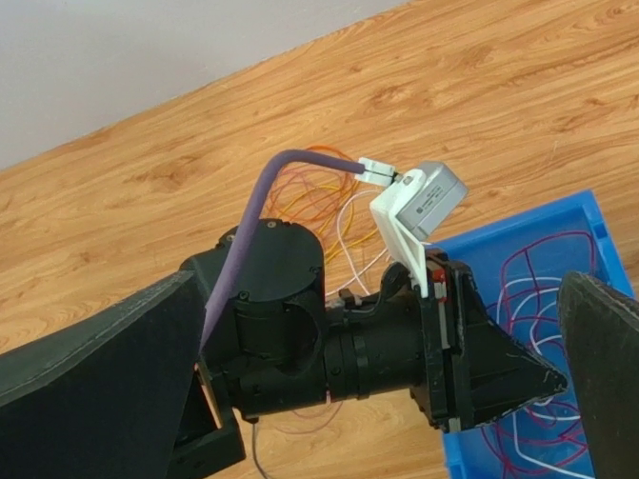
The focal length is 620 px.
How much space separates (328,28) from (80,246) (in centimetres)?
45.5

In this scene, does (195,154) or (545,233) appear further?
(195,154)

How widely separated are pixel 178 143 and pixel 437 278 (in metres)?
0.621

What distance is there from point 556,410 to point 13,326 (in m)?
0.713

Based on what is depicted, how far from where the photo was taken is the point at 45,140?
102.2cm

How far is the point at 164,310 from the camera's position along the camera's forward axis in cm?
13.0

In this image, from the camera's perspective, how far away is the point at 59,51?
34.15 inches

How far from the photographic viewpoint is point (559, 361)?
499 millimetres

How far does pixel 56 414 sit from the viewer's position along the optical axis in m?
0.090

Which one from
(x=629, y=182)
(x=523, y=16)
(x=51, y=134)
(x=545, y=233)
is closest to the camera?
(x=545, y=233)

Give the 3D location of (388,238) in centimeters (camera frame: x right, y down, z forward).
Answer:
(4.2, -0.1, 36.8)

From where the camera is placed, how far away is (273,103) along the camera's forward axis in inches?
32.71

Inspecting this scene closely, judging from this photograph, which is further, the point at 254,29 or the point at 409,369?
the point at 254,29

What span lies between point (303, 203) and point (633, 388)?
0.628 metres

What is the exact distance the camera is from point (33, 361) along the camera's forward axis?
0.098 meters

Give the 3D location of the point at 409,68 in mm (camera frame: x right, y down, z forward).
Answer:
(112, -211, 741)

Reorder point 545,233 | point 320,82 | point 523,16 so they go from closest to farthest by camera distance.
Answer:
point 545,233, point 523,16, point 320,82

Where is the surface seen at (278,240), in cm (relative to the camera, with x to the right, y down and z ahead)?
(-2.0, 0.0, 31.4)

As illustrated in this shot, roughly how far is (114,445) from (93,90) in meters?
0.912

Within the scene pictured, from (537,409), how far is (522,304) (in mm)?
92

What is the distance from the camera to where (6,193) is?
1.038 metres

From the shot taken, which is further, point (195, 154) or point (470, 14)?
point (195, 154)

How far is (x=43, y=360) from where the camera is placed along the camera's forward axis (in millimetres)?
97
